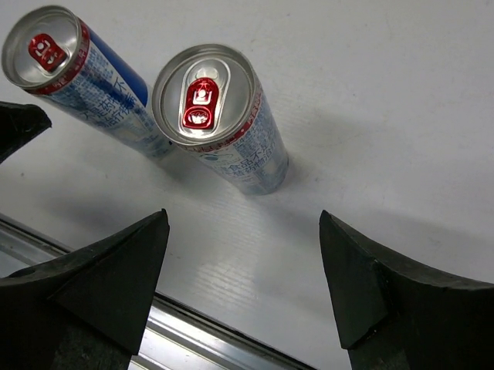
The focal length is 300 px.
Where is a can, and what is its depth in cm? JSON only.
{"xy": [55, 58], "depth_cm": 16.3}
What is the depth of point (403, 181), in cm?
23.4
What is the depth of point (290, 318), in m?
0.233
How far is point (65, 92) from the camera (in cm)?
17.0
